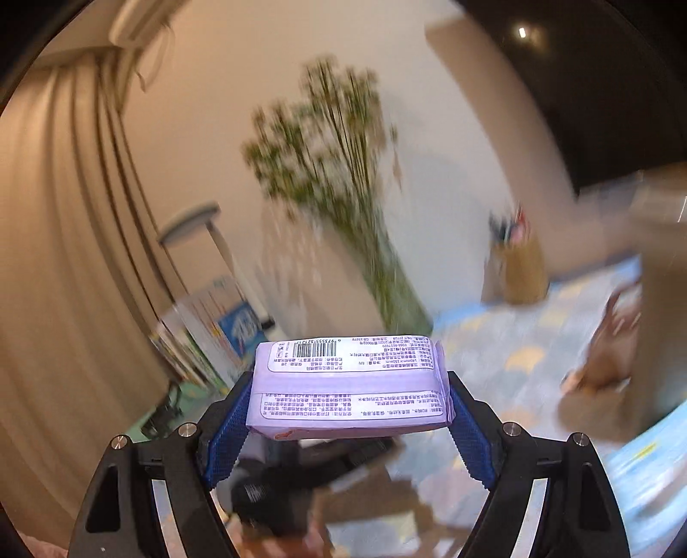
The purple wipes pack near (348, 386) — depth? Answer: Estimated at 97 millimeters.
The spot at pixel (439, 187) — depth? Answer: Estimated at 429 millimeters.
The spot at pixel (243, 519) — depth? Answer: Estimated at 84 millimeters.
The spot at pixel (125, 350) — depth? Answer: Estimated at 601 millimeters.
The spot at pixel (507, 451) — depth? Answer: Estimated at 60 millimeters.
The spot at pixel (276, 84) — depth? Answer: Estimated at 426 millimeters.
